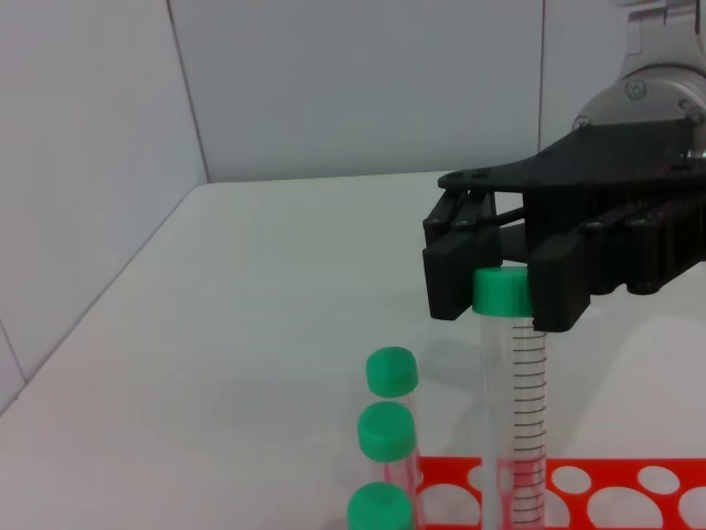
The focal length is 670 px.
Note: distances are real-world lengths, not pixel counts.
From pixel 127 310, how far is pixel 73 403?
0.368ft

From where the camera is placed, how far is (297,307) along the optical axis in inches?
21.17

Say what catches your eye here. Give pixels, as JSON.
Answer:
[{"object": "tube", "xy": [513, 377]}]

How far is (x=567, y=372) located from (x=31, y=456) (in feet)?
1.13

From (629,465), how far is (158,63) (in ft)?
1.89

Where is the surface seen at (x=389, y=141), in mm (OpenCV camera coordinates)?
(51, -143, 761)

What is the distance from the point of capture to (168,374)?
1.569 feet

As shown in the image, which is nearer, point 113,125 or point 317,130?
point 113,125

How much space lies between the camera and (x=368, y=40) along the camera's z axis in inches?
27.82

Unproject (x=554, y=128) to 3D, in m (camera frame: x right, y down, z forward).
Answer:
(0.228, -0.152, 0.737)

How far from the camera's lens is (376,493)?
0.22 metres

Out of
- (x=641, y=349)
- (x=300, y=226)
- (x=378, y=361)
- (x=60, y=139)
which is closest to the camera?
(x=378, y=361)

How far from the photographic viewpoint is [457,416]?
1.360 feet

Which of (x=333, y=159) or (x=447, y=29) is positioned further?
(x=333, y=159)

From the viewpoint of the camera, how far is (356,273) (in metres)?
0.58

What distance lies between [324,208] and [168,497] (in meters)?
0.38

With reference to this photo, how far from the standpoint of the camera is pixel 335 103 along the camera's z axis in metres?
0.74

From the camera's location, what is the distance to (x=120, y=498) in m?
0.38
